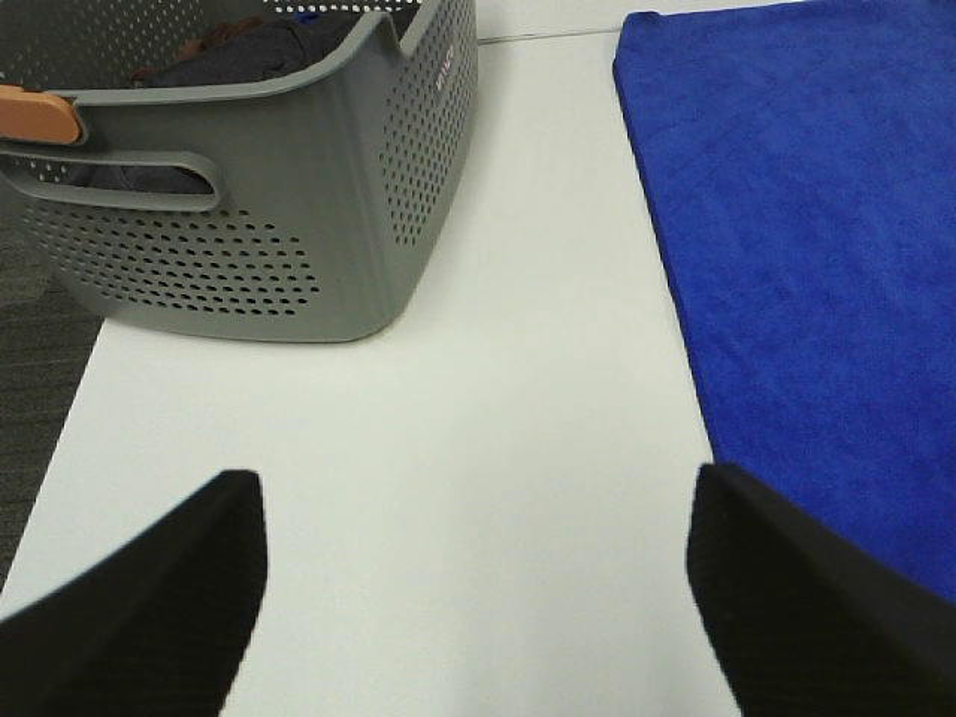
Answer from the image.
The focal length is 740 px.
the grey basket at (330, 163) L/R of the jaws:
left
up/down move to align with the grey basket (tool frame):
19 millimeters up
end effector to the grey basket axial:
263 millimeters
